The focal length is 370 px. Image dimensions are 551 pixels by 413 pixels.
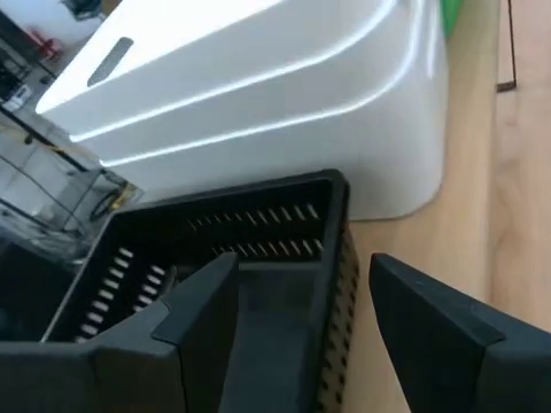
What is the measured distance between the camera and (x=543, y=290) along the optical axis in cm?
26.8

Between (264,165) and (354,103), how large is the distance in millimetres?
53

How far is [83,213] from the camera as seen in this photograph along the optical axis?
2.70 m

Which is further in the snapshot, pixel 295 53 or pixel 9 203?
pixel 9 203

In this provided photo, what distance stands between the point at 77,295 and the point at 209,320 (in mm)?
161

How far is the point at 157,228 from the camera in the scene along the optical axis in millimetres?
219

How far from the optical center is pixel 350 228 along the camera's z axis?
0.655 feet

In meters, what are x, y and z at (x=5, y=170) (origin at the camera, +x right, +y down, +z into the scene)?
(-2.417, -0.323, 3.247)

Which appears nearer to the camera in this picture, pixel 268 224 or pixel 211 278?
pixel 211 278

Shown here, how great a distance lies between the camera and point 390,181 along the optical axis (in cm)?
16.2

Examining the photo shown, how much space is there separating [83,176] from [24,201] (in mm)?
613

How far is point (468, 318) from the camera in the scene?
0.07 metres

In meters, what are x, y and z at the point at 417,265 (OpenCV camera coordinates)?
(0.065, 0.027, 0.170)

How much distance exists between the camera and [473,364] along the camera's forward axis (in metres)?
0.06

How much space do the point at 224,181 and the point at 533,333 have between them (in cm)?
15.1

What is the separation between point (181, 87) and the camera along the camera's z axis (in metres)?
0.14

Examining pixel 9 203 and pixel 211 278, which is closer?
pixel 211 278
